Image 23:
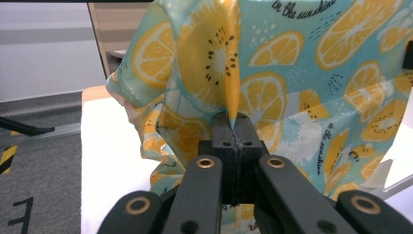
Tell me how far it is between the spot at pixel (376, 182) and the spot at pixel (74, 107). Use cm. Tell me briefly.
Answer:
Best guess: 158.5 cm.
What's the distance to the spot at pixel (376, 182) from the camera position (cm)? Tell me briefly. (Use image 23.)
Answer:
The depth is 30.1 cm.
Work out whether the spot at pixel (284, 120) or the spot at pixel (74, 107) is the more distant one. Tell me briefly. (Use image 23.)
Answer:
I think the spot at pixel (74, 107).
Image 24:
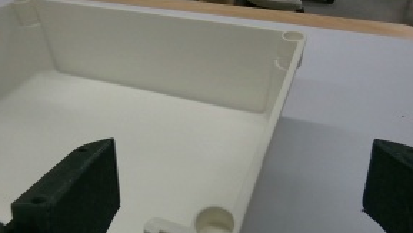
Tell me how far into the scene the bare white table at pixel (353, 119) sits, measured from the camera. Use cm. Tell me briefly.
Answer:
It's about 28.5 cm away.
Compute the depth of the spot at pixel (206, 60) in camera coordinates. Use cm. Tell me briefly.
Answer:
Close to 28.9 cm.
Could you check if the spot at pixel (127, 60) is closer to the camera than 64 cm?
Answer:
Yes.
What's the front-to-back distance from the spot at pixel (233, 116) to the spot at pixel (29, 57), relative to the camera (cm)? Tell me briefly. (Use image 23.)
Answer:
Close to 109.6 cm.
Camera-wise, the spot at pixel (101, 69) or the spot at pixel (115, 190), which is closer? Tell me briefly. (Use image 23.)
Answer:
That's the spot at pixel (115, 190).
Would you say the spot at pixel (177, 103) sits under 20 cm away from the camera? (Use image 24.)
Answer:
No.
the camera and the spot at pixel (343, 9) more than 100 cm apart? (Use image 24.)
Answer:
Yes.
